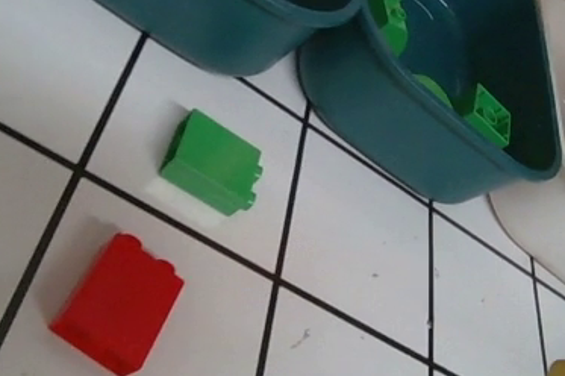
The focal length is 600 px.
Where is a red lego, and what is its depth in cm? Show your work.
Location: (117, 303)
Edge pixels: (88, 356), (156, 257)
Size in pixels = sqrt((156 - 88)**2 + (356 - 257)**2) = 120 px
True size ~ 4.1 cm
Distance = focal length * true size / size in pixels = 600 * 4.1 / 120 = 20.5 cm
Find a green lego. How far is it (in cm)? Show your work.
Location: (211, 161)
Edge pixels: (172, 139), (253, 187)
Size in pixels = sqrt((253 - 172)**2 + (187 - 139)**2) = 94 px
True size ~ 4.1 cm
Distance = focal length * true size / size in pixels = 600 * 4.1 / 94 = 26.2 cm
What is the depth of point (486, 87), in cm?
43.5
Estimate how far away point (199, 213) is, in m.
0.261
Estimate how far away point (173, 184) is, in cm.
25.9
